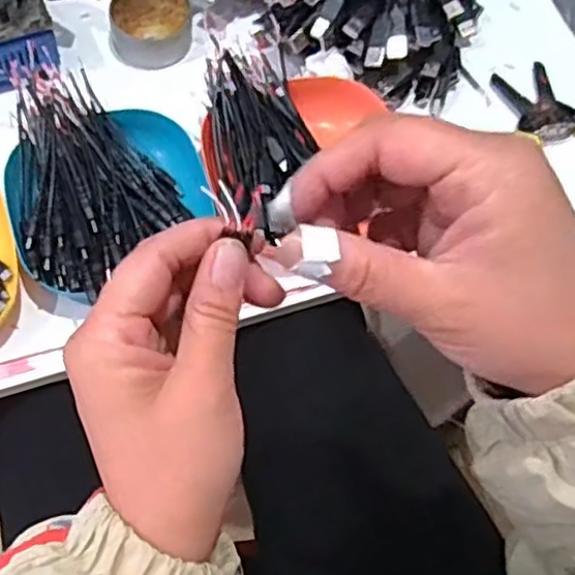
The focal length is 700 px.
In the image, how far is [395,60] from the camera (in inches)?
22.35

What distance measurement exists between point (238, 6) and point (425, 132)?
41.5 cm

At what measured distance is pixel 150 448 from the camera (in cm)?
23.0

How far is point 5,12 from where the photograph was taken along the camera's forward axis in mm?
538

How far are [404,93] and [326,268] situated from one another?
37.7 centimetres

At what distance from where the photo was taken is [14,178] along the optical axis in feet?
1.571

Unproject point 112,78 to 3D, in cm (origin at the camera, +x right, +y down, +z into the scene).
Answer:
(-14.1, -16.1, 57.3)

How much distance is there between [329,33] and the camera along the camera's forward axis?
0.554m

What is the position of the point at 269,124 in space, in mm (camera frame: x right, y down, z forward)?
(-16, -109, 518)

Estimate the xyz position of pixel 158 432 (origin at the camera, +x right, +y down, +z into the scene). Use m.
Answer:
(-0.045, 0.050, 0.232)

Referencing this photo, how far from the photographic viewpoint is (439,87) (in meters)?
0.584

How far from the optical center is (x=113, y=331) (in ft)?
0.785

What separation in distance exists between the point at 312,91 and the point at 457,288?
34.4 cm

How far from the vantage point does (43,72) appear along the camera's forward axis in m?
0.507

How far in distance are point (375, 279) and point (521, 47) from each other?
0.444 meters

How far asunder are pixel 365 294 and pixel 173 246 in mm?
71

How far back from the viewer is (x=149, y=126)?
524 millimetres
